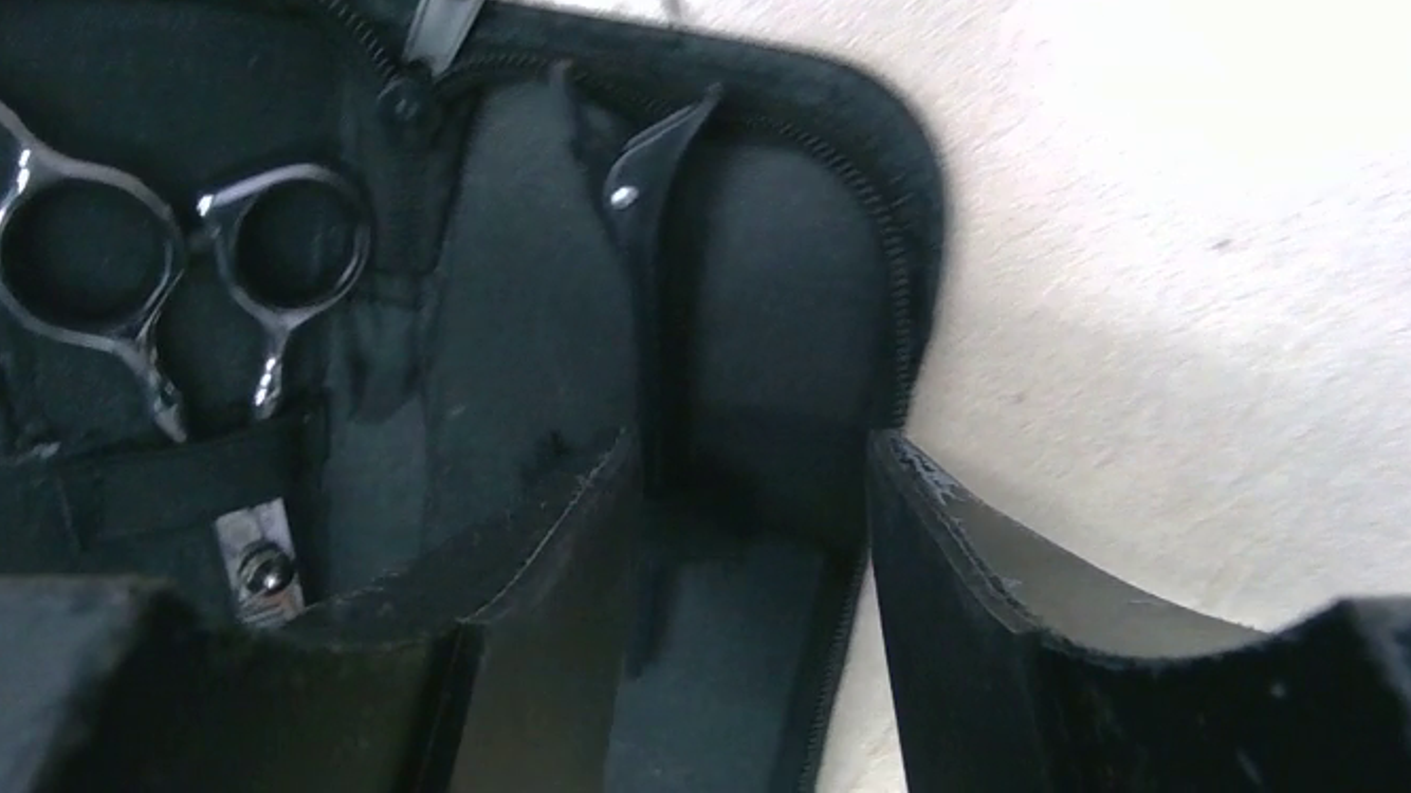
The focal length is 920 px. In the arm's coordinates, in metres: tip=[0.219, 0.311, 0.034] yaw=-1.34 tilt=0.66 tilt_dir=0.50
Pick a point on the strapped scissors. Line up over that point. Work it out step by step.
Strapped scissors: pixel (121, 337)
Spot straight below the gripper: (773, 426)
Offset right in the image ≈ -0.095 m
Offset up in the image ≈ 0.021 m
Image right, in the arm's axes = (cos(yaw), sin(yaw)) = (cos(-1.34), sin(-1.34)) = (0.229, -0.973)
Image up, in the arm's axes = (-sin(yaw), cos(yaw)) = (0.973, 0.229)
Move = offset right * image right + offset up * image up = -0.095 * (0.229, -0.973) + 0.021 * (0.973, 0.229) = (-0.001, 0.097) m
Target = tip + move = (0.219, 0.311) + (-0.001, 0.097) = (0.218, 0.408) m
Length of the move = sqrt((-0.001)^2 + 0.097^2) = 0.097 m
Lined up to begin with (within 0.02 m)? 0.097 >= 0.02, so no
